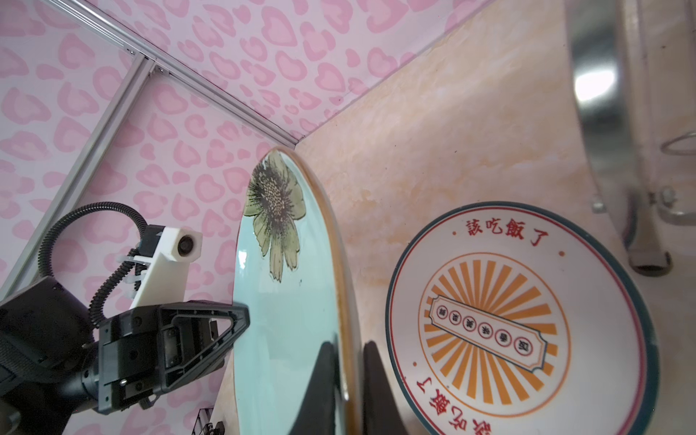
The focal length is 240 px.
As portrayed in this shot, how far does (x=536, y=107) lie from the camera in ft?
0.742

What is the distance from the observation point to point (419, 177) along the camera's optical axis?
0.310 metres

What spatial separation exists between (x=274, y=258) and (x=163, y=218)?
578 mm

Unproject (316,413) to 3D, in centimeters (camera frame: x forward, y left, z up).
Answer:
(6.2, 0.7, -4.6)

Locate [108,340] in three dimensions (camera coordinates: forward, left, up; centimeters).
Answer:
(18.9, 18.4, -8.8)

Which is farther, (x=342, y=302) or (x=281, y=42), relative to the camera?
(x=281, y=42)

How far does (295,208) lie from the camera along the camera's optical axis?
0.143 meters

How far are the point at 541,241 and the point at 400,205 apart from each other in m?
0.161

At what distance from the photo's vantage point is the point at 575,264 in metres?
0.160

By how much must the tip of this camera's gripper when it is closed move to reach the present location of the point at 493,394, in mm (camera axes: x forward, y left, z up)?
(81, -108, -68)

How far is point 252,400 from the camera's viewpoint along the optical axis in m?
0.187

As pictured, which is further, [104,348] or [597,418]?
[104,348]

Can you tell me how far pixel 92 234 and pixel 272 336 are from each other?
0.596 m

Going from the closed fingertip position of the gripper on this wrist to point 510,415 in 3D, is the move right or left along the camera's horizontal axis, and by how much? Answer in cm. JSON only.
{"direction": "right", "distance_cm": 11.2}

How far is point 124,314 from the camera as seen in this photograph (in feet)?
0.650

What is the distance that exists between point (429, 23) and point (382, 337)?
1.455ft

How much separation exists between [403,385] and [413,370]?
15 mm

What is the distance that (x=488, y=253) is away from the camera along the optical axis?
21.0 centimetres

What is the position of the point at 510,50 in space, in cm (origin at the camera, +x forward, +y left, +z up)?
(27.0, -18.3, 17.5)

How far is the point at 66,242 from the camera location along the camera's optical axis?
1.621 feet

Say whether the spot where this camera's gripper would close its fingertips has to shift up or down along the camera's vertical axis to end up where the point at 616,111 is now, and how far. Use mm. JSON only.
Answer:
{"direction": "up", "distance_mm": 81}

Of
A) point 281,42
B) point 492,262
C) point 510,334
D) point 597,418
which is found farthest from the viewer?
point 281,42

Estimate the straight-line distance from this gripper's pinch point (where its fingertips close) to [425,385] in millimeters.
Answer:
158

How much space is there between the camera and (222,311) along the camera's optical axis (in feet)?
0.712

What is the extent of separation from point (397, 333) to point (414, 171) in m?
0.186

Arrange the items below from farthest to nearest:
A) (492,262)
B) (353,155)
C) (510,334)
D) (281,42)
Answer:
(281,42) > (353,155) > (492,262) > (510,334)

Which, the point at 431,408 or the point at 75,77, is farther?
the point at 75,77
